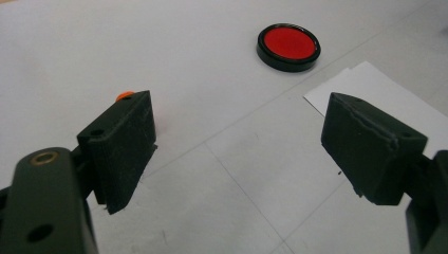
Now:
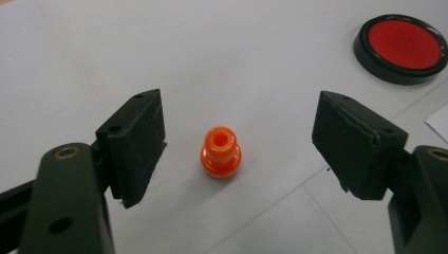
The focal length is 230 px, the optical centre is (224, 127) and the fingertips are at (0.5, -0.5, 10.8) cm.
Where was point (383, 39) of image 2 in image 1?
[274, 41]
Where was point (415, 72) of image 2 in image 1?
[298, 61]
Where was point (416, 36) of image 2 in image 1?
[297, 37]
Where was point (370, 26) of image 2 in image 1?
[265, 32]
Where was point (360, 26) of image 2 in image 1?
[259, 33]
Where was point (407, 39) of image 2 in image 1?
[291, 39]
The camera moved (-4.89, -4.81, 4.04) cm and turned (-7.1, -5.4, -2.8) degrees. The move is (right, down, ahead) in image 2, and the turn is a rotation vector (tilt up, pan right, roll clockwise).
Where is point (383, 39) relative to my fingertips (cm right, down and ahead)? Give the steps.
In image 1: (274, 41)
Lens distortion: small
Corrected for the turn = (274, 41) rotated by (7.1, 5.4, 2.8) degrees = (306, 7)
Disparity in x = 306 - 383 = -77 px
Pixels from centre = 306 - 224 = 82 px
Depth = (focal length * move right - pixels from centre * move ahead) / disparity = (230 * (-4.89) - 82 * 4.04) / (-77) = (-1124.7 - 331.28) / (-77) = -1455.98 / (-77) = 18.9 cm
Right of the camera = (x - centre x) * depth / focal length = (383 - 224) * 18.9 / 230 = 13.1 cm
Down from the camera = (y - centre y) * depth / focal length = (39 - 127) * 18.9 / 230 = -7.2 cm
Offset = (right, down, depth) - fingertips = (13.1, -7.2, 18.9) - (0.5, -0.5, 10.8) = (12.6, -6.7, 8.1) cm
If I closed now, would that point be between the fingertips? no
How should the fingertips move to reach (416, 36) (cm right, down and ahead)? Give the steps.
In image 1: (297, 37)
Lens distortion: small
Corrected for the turn = (297, 37) rotated by (7.1, 5.4, 2.8) degrees = (332, 3)
Disparity in x = 332 - 416 = -84 px
Pixels from centre = 332 - 224 = 108 px
Depth = (focal length * move right - pixels from centre * move ahead) / disparity = (230 * (-4.89) - 108 * 4.04) / (-84) = (-1124.7 - 436.32) / (-84) = -1561.02 / (-84) = 18.6 cm
Right of the camera ~ 15.7 cm
Down from the camera ~ -7.4 cm
Offset = (right, down, depth) - fingertips = (15.7, -7.4, 18.6) - (0.5, -0.5, 10.8) = (15.2, -6.9, 7.8) cm
If I closed now, would that point be between the fingertips? no
